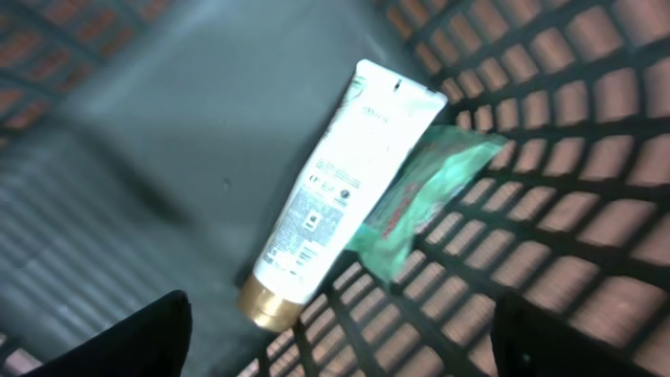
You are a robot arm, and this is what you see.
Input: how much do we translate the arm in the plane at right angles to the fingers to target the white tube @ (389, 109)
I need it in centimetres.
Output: right by 4.1 centimeters / up by 1.3 centimeters
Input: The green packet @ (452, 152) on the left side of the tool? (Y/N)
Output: N
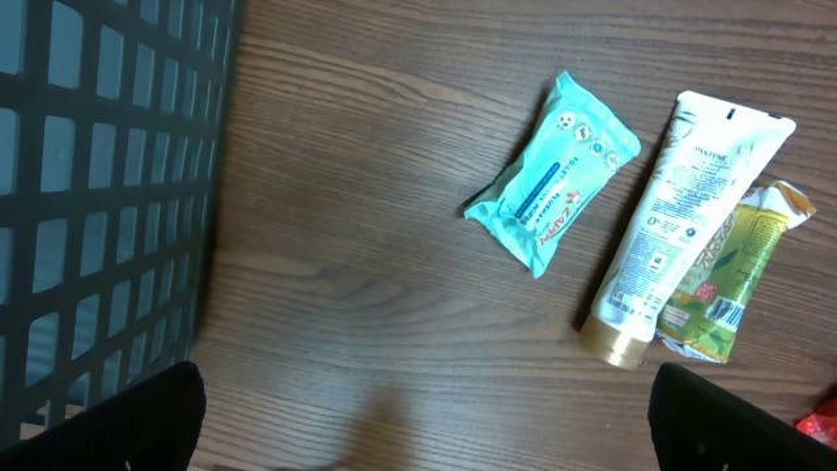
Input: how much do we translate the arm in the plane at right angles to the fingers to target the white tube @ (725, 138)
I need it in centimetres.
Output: right by 22.4 centimeters / up by 0.2 centimeters
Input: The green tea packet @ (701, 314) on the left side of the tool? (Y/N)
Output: N
